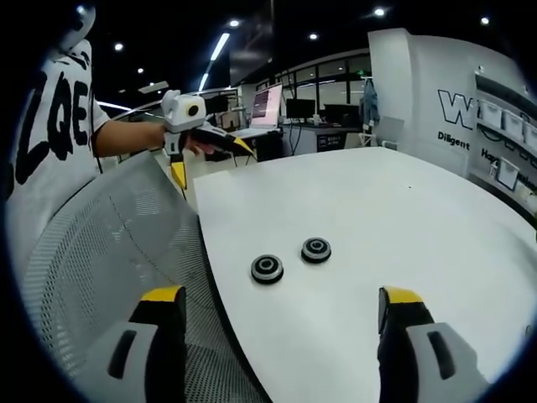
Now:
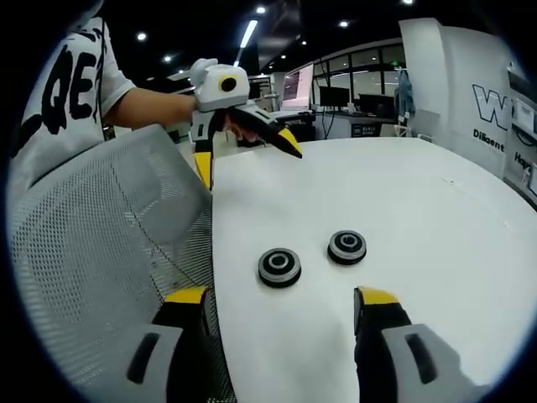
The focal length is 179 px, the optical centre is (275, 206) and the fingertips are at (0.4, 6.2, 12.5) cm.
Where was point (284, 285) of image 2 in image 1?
[272, 281]
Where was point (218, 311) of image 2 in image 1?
[226, 309]
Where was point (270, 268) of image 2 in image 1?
[260, 269]
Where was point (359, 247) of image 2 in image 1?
[325, 249]
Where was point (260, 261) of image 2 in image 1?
[252, 265]
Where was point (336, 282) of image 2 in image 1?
[311, 277]
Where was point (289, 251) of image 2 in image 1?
[273, 256]
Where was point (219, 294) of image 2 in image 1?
[223, 293]
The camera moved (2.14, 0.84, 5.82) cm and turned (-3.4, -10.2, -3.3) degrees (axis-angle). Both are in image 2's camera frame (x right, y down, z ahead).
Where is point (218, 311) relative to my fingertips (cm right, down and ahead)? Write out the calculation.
Same point in image 1: (226, 309)
Lens distortion: large, but it has little effect on this depth
Corrected for the turn = (226, 309) rotated by (3.4, 10.2, 3.3) degrees = (255, 290)
Disparity in x = 255 - 218 = 37 px
Pixels from centre = 255 - 275 = -20 px
Depth = (focal length * move right - pixels from centre * move ahead) / disparity = (179 * 2.14 - (-20) * 5.82) / 37 = (383.06 - (-116.4)) / 37 = 499.46 / 37 = 13.5 cm
Right of the camera ~ -5.1 cm
Down from the camera ~ 9.5 cm
Offset = (right, down, depth) - fingertips = (-5.1, 9.5, 13.5) - (0.4, 6.2, 12.5) = (-5.5, 3.3, 1.0) cm
Between the fingers? no
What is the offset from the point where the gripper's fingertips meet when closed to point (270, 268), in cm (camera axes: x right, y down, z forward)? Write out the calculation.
Same point in image 1: (260, 269)
Lens distortion: small
Corrected for the turn = (260, 269) rotated by (3.4, 10.2, 3.3) degrees = (289, 257)
Disparity in x = 289 - 270 = 19 px
Pixels from centre = 289 - 275 = 14 px
Depth = (focal length * move right - pixels from centre * move ahead) / disparity = (179 * 2.14 - 14 * 5.82) / 19 = (383.06 - 81.48) / 19 = 301.58 / 19 = 15.9 cm
Right of the camera ~ -0.5 cm
Down from the camera ~ 5.7 cm
Offset = (right, down, depth) - fingertips = (-0.5, 5.7, 15.9) - (0.4, 6.2, 12.5) = (-0.9, -0.5, 3.4) cm
Between the fingers? no
